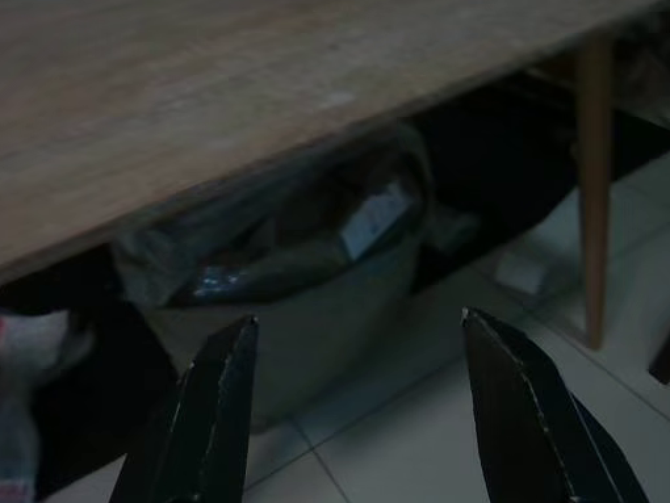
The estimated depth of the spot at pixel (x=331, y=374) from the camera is 89.2 cm.
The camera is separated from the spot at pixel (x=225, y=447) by 8.0 cm.
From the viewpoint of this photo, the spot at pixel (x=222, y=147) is 39.8 cm away.
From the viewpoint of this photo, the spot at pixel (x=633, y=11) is 54.2 cm away.
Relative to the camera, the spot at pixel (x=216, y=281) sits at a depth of 73.4 cm.
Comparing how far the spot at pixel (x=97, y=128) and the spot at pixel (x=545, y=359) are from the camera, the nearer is the spot at pixel (x=545, y=359).
